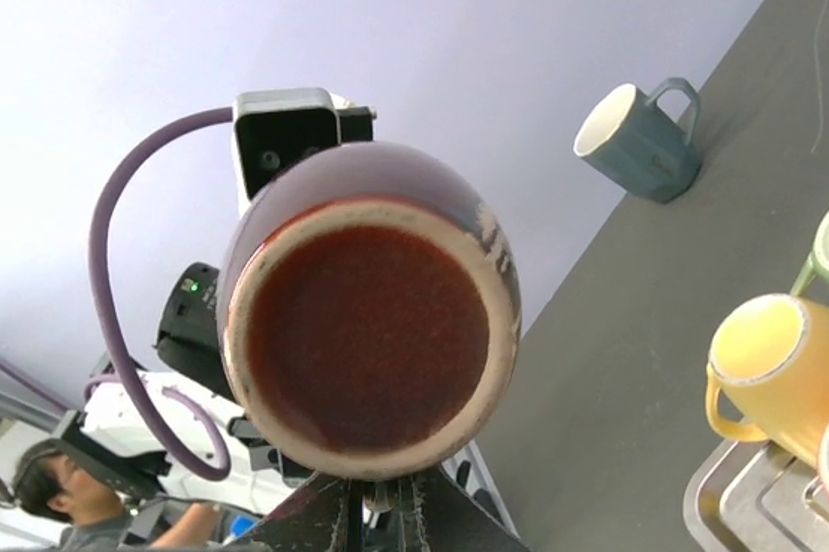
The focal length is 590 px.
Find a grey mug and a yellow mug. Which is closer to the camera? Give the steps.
Grey mug: pixel (627, 139), depth ≈ 56.6 cm
Yellow mug: pixel (789, 358), depth ≈ 29.0 cm
Compare the depths: 29.0 < 56.6
Closer: yellow mug
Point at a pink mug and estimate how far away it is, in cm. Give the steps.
Position in the image: (370, 305)
Opposite edges: (368, 142), (368, 479)
Apparent size = 479 - 142 = 337 px
Physical size ≈ 5.5 cm
Distance from the camera = focal length × physical size / apparent size = 590 × 5.5 / 337 = 9.6 cm
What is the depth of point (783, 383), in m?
0.29
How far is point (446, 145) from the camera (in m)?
0.71
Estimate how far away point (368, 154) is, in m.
0.09
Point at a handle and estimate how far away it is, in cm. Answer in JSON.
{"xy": [674, 84], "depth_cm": 54.9}
